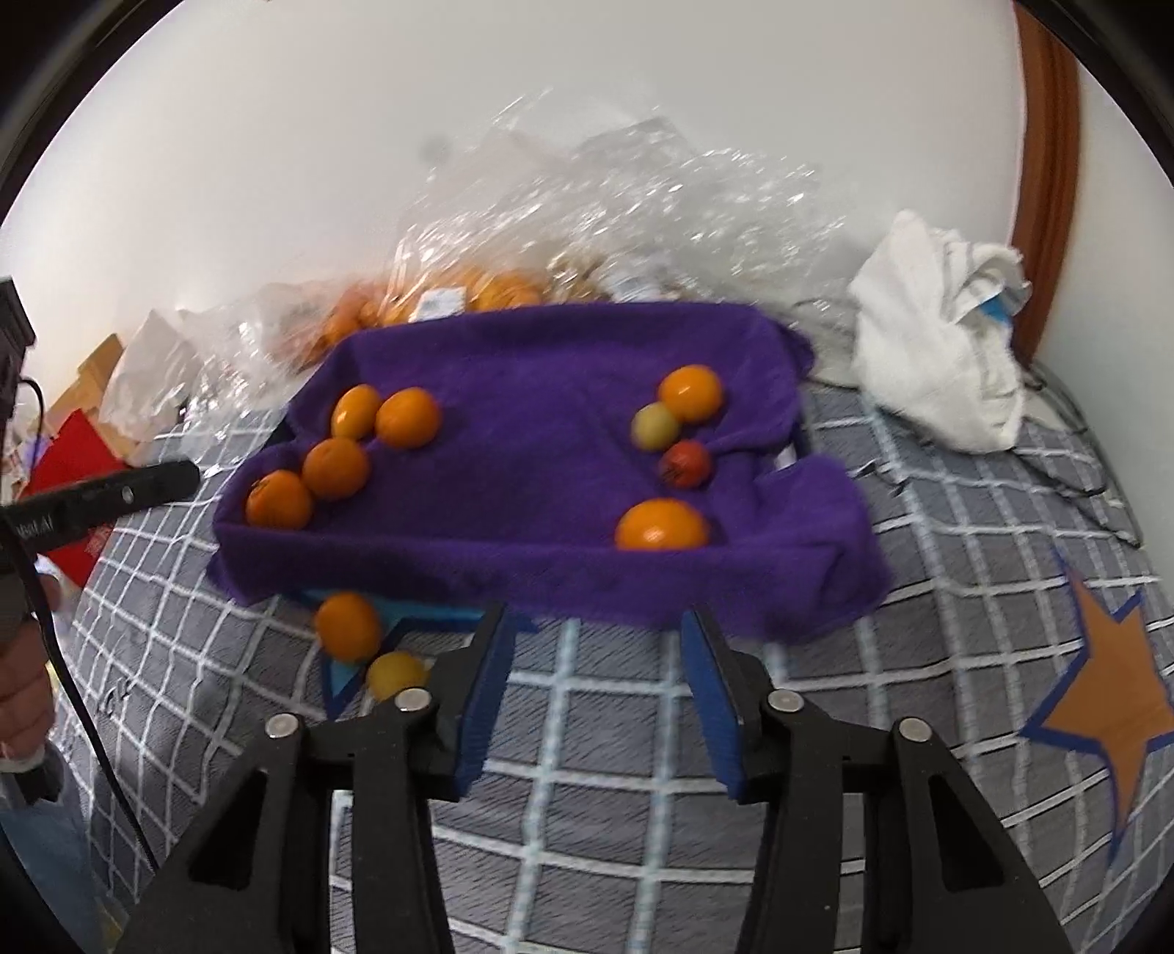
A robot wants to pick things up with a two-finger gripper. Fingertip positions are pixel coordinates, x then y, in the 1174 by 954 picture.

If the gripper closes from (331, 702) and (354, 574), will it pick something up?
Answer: No

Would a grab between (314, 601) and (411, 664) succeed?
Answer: Yes

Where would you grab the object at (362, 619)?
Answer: [[312, 620], [406, 642]]

